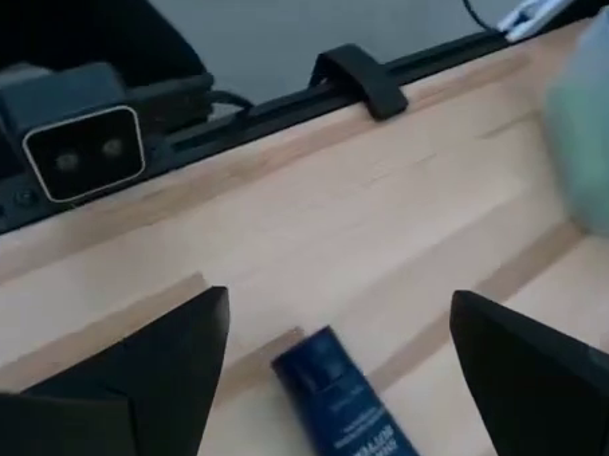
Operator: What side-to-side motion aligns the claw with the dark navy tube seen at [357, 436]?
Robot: right by 11 mm
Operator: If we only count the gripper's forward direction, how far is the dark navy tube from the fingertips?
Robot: 28 mm
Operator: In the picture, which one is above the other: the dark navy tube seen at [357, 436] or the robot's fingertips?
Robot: the robot's fingertips
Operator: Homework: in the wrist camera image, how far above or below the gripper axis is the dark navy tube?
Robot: down by 71 mm
